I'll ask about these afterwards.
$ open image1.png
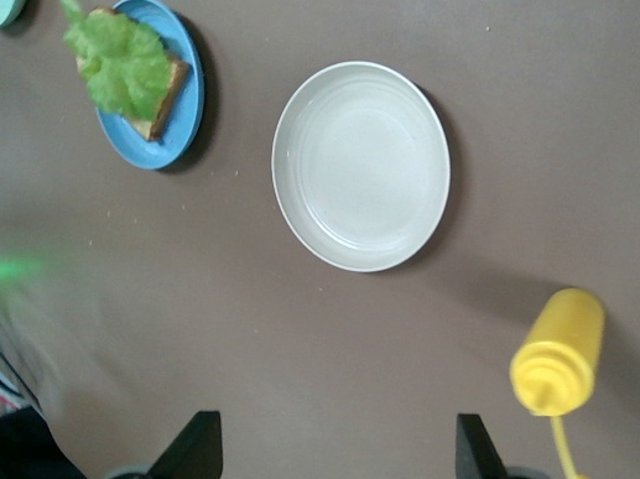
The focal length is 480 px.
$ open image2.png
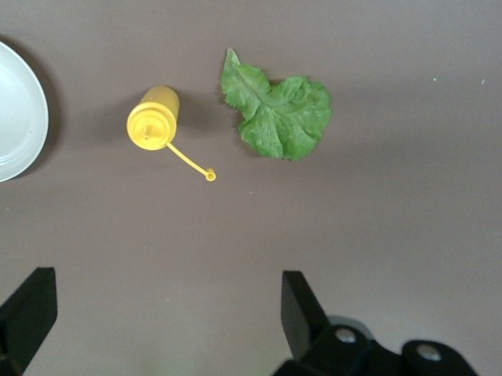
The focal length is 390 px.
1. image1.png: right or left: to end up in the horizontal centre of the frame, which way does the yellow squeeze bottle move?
Left.
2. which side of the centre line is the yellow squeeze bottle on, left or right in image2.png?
Left.
